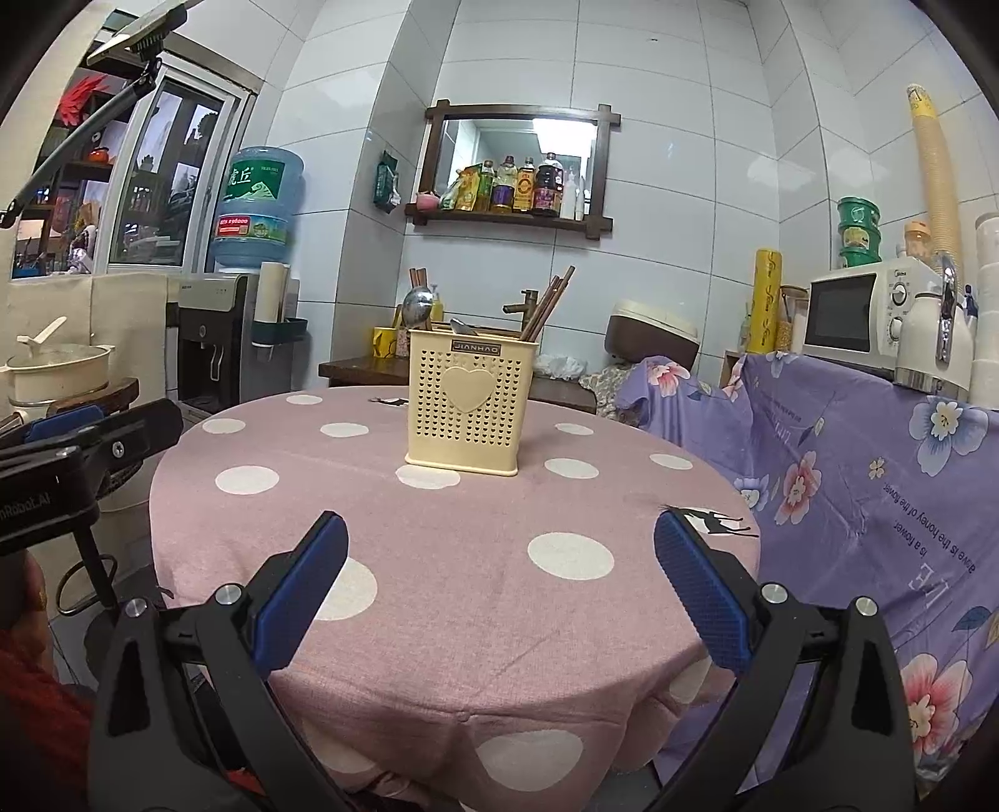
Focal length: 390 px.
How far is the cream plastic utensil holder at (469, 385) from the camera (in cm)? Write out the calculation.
Real span ~ 12.9 cm
Opposite edges: (410, 394), (525, 409)
Apparent span = sqrt((525 - 410)**2 + (409 - 394)**2) = 116 px
Depth = focal length * real span / apparent span = 390 * 12.9 / 116 = 43.4 cm
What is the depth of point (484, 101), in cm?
122.8
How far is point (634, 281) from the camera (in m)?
1.273
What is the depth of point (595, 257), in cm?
128.3
